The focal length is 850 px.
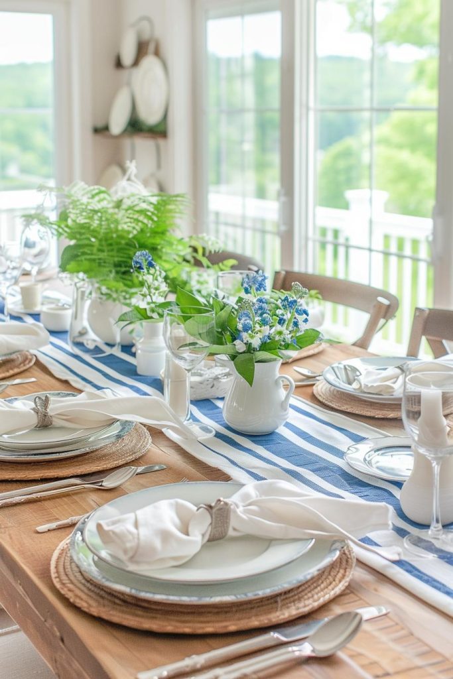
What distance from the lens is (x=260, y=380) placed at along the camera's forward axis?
1.33 metres

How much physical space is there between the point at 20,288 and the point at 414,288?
2.15 meters

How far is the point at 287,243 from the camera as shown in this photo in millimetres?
3816

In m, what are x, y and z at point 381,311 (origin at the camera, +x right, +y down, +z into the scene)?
(0.39, -0.07, 2.12)

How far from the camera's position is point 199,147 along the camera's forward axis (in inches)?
170

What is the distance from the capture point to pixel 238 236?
4199mm

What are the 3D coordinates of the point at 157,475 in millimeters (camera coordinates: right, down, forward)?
(-96, 189, 1181)

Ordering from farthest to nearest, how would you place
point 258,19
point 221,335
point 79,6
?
point 79,6, point 258,19, point 221,335

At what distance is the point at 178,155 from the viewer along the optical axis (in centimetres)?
429

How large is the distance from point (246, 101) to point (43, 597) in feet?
11.2

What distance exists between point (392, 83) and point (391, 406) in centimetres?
217

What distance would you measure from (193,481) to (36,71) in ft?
13.0

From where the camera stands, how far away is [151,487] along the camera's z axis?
41.6 inches

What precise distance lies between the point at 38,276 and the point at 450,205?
1413 millimetres

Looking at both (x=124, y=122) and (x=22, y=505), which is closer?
(x=22, y=505)

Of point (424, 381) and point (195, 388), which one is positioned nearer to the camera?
point (424, 381)

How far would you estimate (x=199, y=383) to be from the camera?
155 centimetres

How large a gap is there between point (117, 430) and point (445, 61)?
6.84 ft

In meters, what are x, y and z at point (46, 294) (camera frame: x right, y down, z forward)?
(-0.53, -0.13, 2.48)

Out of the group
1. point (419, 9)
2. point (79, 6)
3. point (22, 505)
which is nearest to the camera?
point (22, 505)

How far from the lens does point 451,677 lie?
2.42ft

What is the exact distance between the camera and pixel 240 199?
13.6 feet
